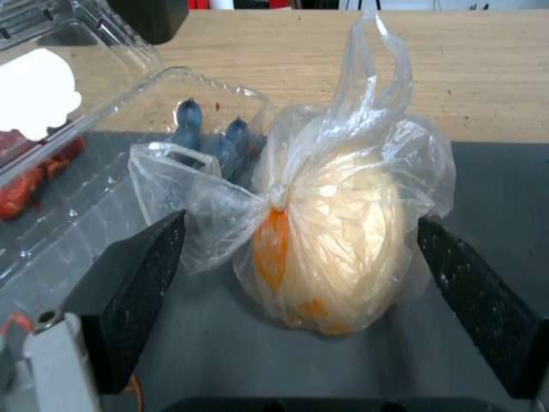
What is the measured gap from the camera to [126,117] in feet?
0.759

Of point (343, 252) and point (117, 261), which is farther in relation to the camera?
point (343, 252)

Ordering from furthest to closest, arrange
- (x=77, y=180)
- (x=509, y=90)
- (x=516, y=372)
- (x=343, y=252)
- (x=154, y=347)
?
(x=509, y=90) > (x=77, y=180) > (x=154, y=347) > (x=343, y=252) > (x=516, y=372)

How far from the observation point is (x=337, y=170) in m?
0.115

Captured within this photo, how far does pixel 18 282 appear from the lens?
0.474 ft

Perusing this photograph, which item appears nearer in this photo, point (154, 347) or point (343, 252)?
point (343, 252)

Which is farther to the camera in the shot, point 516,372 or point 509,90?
point 509,90

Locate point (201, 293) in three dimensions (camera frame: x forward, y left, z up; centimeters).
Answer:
(14.2, 3.8, -3.4)

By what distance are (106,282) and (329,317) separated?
81 millimetres

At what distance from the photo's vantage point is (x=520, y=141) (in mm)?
209

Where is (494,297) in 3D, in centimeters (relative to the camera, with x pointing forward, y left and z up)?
(7.8, -6.2, -2.0)

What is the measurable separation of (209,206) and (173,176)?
2.5 cm

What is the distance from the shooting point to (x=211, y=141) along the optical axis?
20.3 centimetres

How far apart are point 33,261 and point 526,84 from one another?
400 millimetres

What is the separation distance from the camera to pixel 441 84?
10.34 inches

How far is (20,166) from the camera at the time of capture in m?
0.169

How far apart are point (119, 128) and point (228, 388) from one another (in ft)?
0.607

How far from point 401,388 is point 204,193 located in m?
0.104

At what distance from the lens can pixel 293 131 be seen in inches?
4.84

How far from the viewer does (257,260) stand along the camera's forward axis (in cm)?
11.7

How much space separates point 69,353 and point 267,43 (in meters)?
0.320

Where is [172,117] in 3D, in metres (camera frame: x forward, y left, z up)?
(0.232, 0.086, 0.056)

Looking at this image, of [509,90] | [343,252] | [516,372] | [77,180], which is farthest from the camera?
[509,90]
